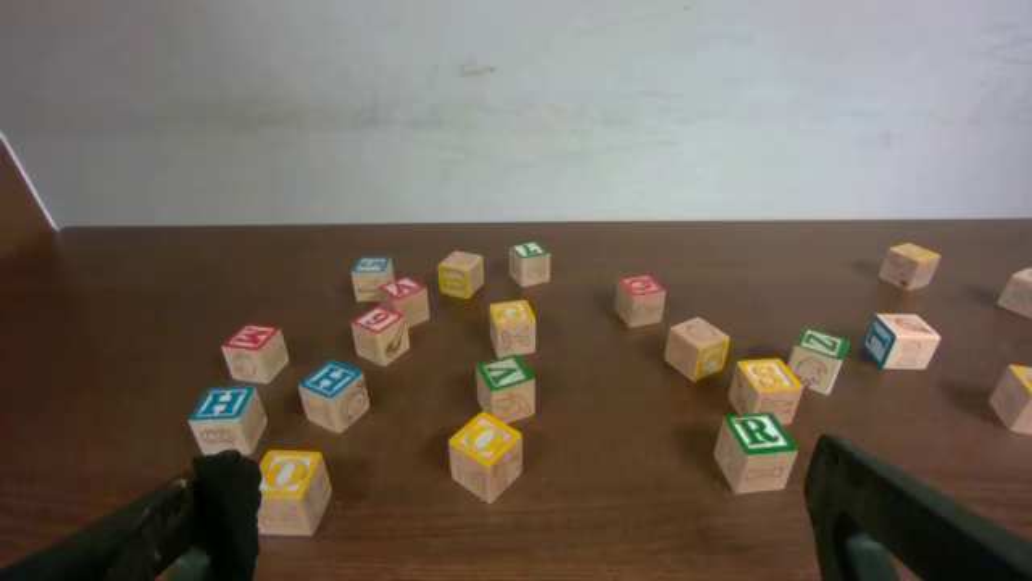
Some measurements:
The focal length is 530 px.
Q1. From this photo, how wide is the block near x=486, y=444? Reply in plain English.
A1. I'd estimate 4.3 centimetres.

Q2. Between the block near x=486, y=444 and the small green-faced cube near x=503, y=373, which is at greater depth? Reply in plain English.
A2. The small green-faced cube is the more distant one.

